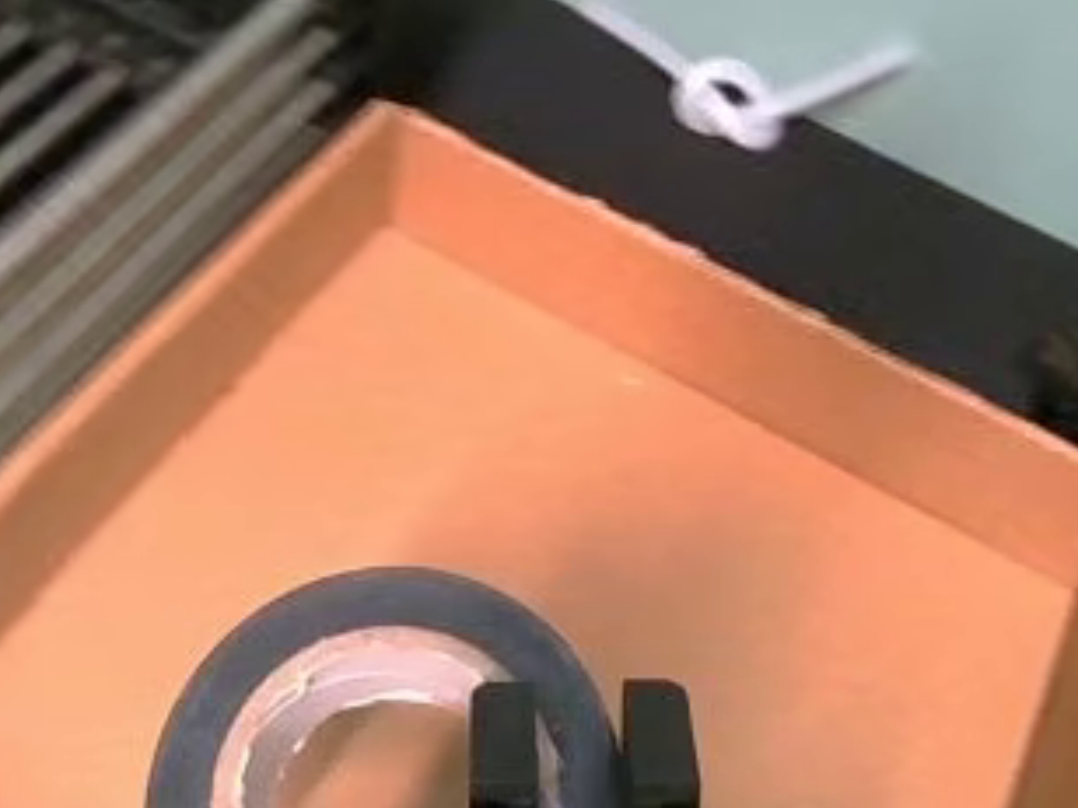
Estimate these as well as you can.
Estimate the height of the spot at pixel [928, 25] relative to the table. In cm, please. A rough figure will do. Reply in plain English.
It's 5 centimetres up.
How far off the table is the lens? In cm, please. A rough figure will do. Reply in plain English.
The camera is at 26 centimetres.
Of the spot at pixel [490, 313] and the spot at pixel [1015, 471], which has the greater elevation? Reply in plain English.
It's the spot at pixel [1015, 471].
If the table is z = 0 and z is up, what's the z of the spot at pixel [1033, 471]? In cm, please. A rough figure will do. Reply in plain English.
It's 3 centimetres up.
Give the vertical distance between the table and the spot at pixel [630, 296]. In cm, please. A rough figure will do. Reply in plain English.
Its height is 2 centimetres.
